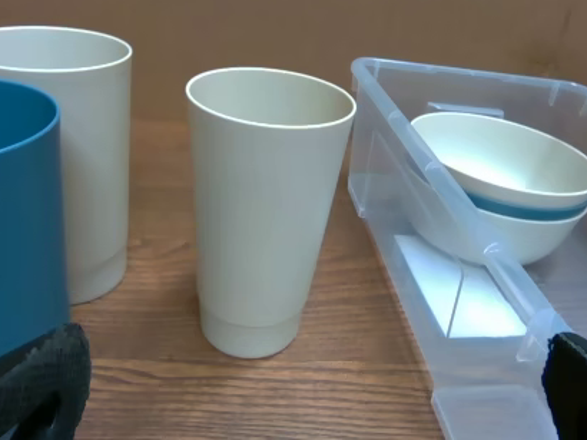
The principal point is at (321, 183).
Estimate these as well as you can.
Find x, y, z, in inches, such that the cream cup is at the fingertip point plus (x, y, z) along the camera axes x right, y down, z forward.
[-1.0, -0.9, 5.4]
